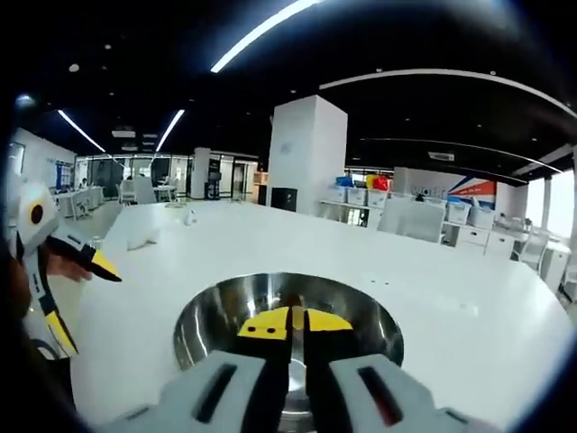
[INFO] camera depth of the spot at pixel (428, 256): 2 feet
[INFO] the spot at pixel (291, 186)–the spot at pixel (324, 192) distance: 2 feet
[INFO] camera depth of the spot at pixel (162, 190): 15 feet
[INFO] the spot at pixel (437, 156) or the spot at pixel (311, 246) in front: The spot at pixel (311, 246)
